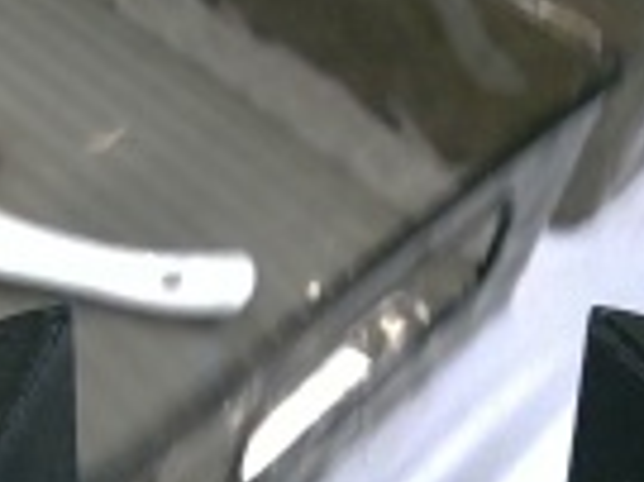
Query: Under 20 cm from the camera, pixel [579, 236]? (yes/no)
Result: no
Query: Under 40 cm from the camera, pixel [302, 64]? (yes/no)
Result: yes
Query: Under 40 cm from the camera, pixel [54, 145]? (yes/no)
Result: yes
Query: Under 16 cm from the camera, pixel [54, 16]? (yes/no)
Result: no
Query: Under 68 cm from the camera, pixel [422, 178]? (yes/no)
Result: yes
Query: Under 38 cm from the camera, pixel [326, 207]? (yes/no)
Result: yes
